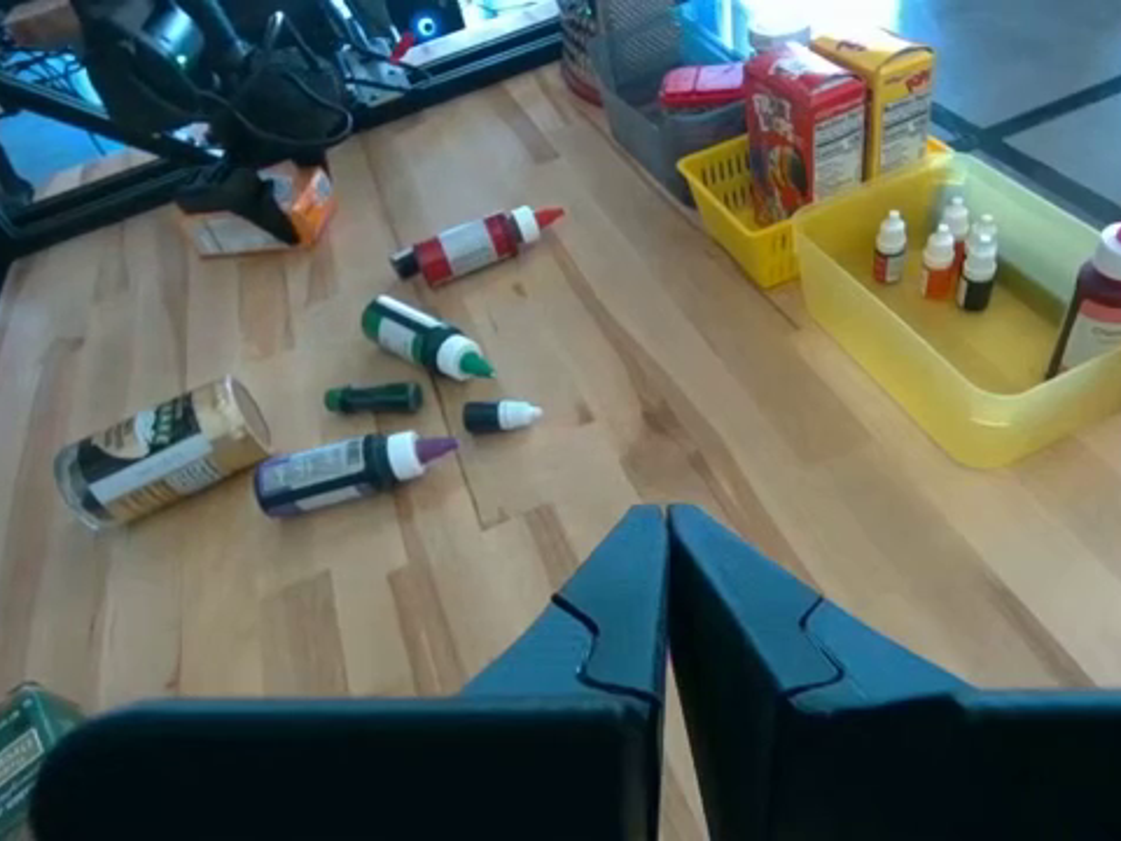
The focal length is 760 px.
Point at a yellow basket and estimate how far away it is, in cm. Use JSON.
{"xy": [902, 342], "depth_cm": 38.6}
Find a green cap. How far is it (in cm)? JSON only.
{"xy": [477, 365], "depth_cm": 49.0}
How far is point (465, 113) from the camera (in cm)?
79.2
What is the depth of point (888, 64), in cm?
43.7
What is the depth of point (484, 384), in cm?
50.4
